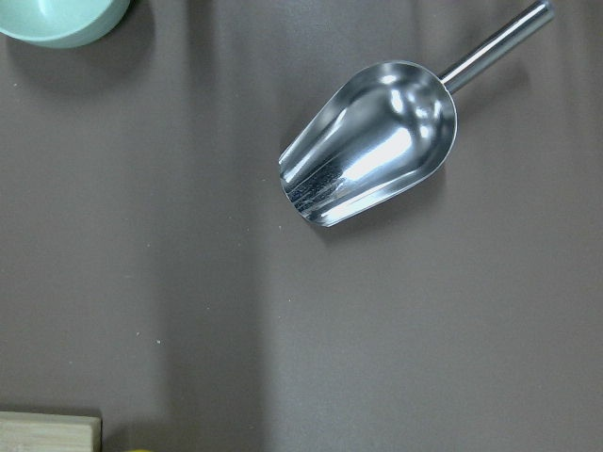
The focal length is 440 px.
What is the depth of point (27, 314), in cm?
38.6
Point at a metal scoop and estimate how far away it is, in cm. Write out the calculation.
Pixel: (382, 136)
Opposite edges: (380, 63), (454, 137)
Apparent size = sqrt((454 - 380)^2 + (137 - 63)^2) = 105 px
Real size: about 8.2 cm
Depth = focal length * real size / apparent size = 440 * 8.2 / 105 = 34.4 cm
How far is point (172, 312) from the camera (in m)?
0.380
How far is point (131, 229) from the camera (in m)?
0.385
